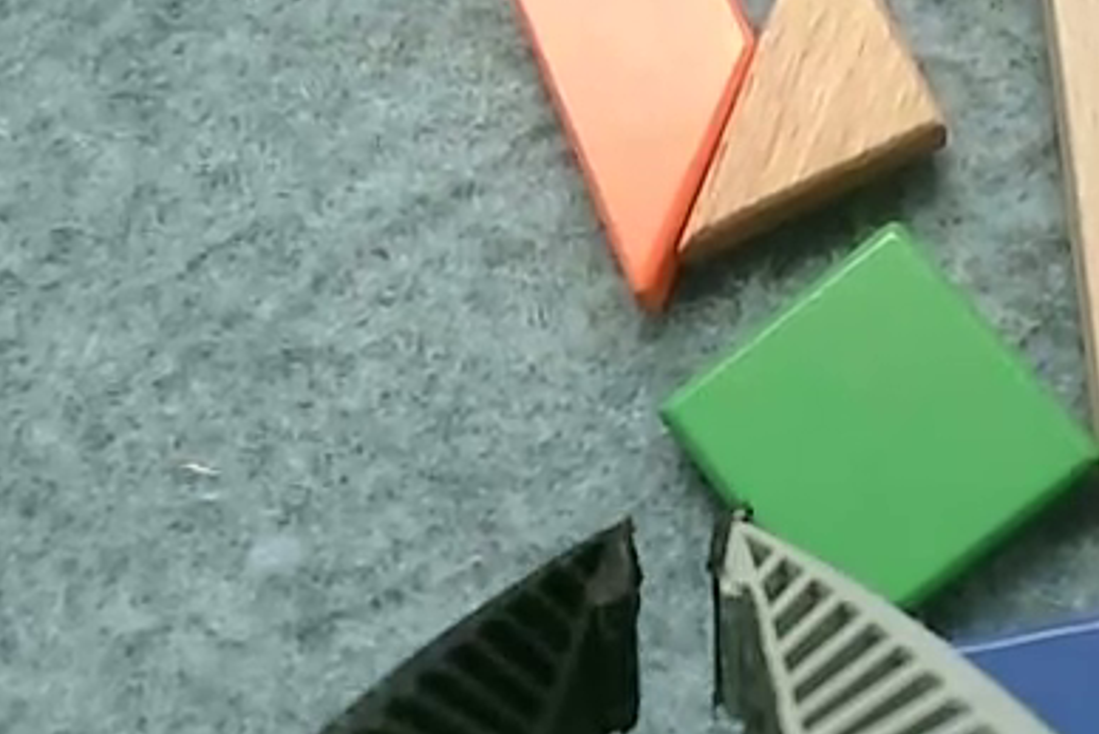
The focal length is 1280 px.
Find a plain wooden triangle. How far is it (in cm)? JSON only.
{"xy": [836, 106], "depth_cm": 14.9}
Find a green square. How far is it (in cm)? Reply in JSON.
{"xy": [882, 432], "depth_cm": 14.0}
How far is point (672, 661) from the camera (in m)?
0.148
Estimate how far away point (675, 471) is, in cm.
15.3
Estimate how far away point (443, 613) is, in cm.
15.4
